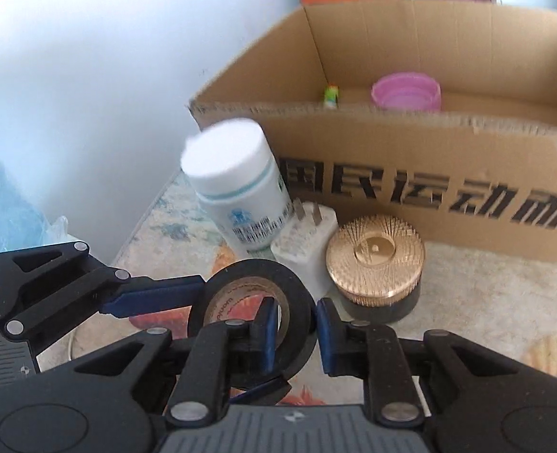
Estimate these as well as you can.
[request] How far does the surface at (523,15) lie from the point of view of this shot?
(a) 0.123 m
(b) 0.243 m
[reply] b
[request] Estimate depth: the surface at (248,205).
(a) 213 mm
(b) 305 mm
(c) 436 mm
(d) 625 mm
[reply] a
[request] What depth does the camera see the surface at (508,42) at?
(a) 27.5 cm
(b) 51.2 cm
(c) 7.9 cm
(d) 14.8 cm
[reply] a
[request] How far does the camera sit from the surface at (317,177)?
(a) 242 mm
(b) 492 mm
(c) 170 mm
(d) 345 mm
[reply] a
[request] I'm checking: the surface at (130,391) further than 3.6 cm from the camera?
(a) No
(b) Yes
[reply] b
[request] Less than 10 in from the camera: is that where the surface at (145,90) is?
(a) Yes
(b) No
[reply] b
